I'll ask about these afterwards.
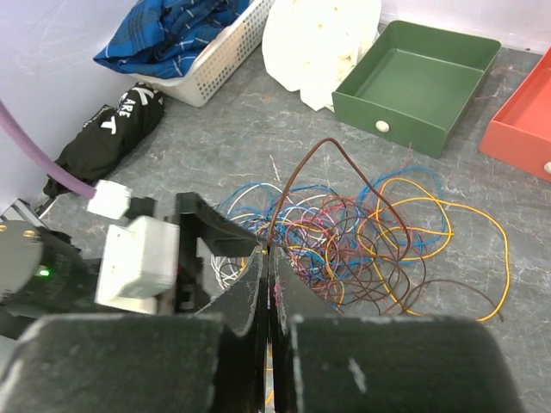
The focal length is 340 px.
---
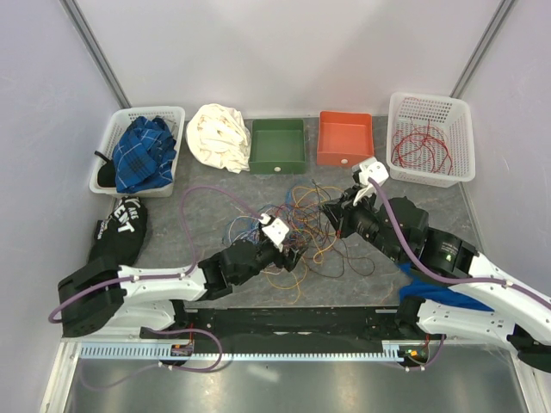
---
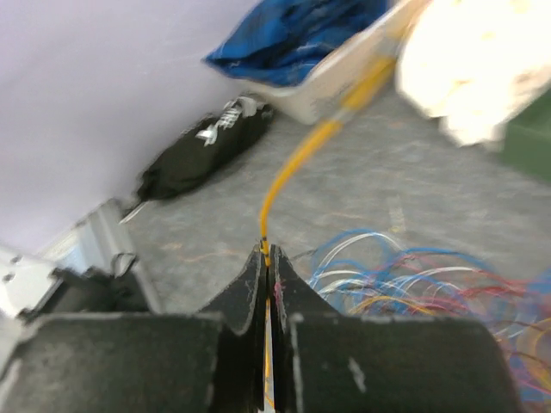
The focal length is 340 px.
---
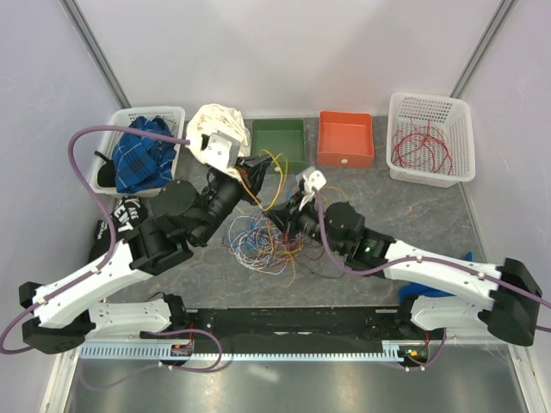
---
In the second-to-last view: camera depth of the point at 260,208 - 517 mm.
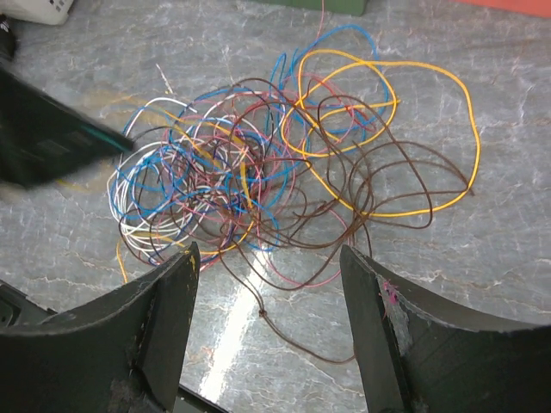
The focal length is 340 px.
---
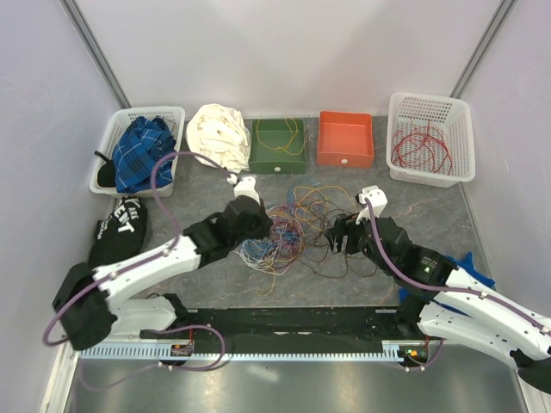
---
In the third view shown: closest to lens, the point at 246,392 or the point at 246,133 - The point at 246,392.
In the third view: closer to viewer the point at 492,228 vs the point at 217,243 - The point at 492,228.
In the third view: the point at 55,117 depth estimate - 558 mm.
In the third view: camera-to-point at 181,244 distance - 536 mm.
